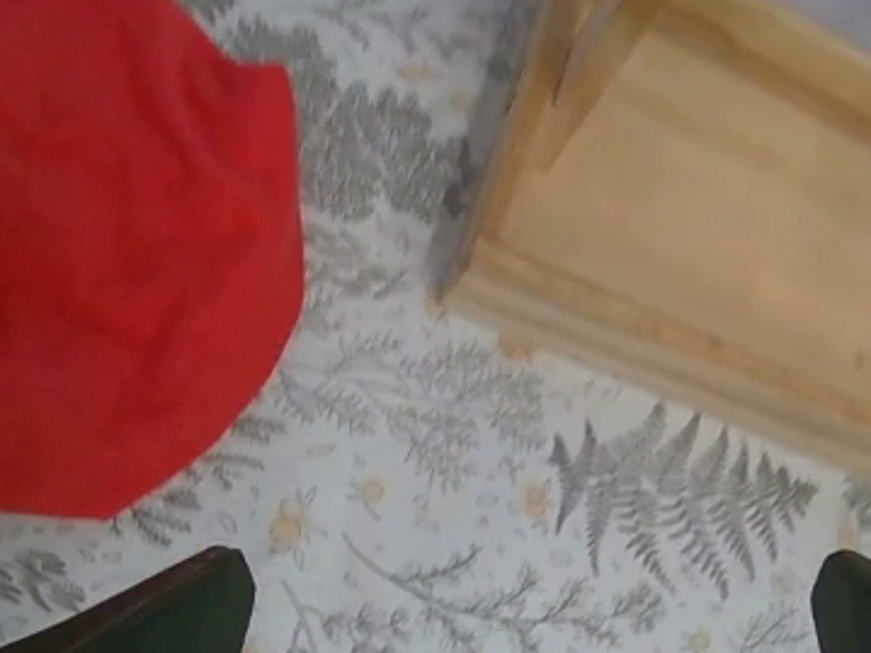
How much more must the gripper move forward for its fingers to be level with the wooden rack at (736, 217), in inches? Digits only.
14.4
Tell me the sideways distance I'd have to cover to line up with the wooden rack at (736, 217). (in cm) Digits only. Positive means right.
11.0
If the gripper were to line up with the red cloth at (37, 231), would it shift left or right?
left
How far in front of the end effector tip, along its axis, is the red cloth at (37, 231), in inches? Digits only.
8.7
